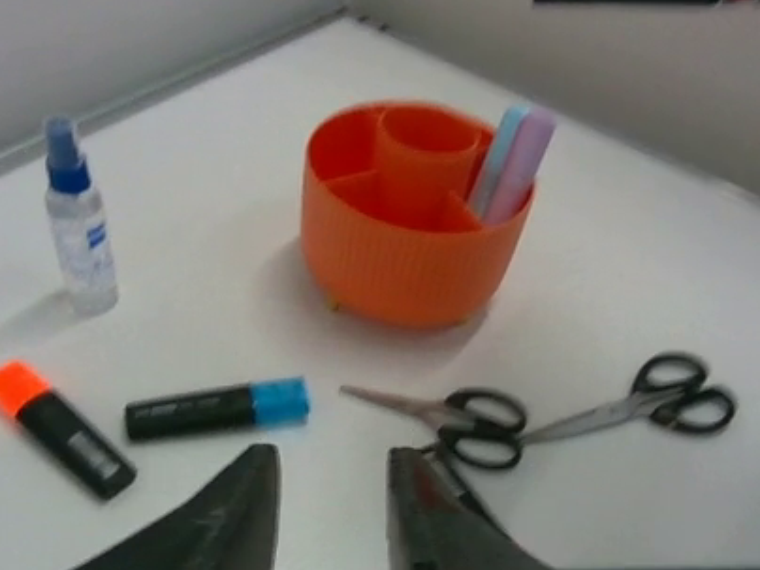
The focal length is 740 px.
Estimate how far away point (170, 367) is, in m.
0.452
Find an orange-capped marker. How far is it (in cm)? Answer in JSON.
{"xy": [21, 394], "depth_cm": 40.7}
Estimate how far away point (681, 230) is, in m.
0.616
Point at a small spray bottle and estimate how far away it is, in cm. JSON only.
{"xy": [72, 200], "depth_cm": 41.0}
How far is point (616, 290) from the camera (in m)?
0.552
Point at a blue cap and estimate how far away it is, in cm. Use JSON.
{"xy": [281, 399], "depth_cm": 42.5}
